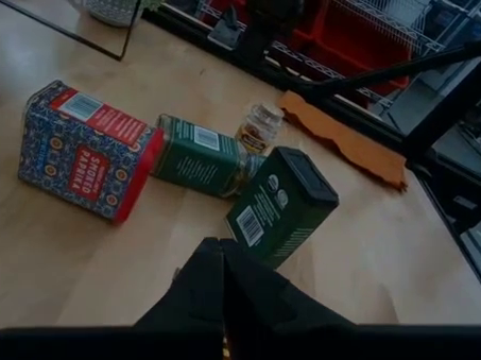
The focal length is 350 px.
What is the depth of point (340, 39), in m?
1.89
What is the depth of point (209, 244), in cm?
10.1
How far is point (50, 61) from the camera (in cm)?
37.5
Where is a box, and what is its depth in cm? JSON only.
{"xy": [89, 150], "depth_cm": 20.9}
